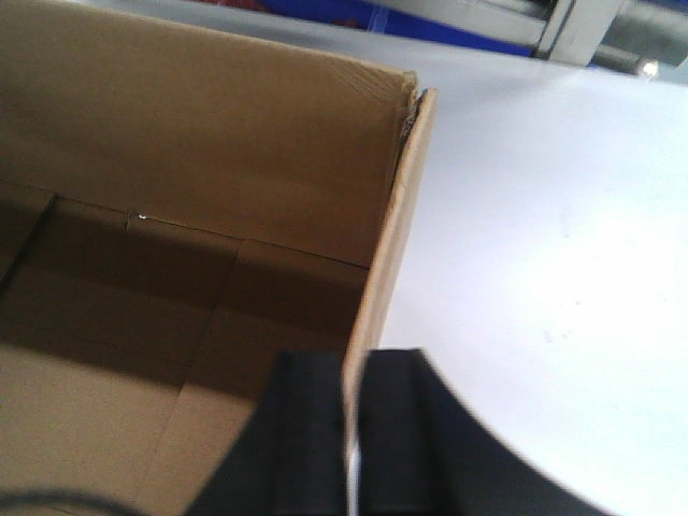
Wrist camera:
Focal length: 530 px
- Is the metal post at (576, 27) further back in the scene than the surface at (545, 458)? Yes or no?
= yes
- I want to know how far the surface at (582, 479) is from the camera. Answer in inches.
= 17
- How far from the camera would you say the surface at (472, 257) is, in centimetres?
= 52
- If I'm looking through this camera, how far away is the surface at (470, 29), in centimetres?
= 63
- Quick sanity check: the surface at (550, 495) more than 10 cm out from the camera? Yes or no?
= no
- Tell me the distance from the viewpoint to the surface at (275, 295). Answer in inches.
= 18
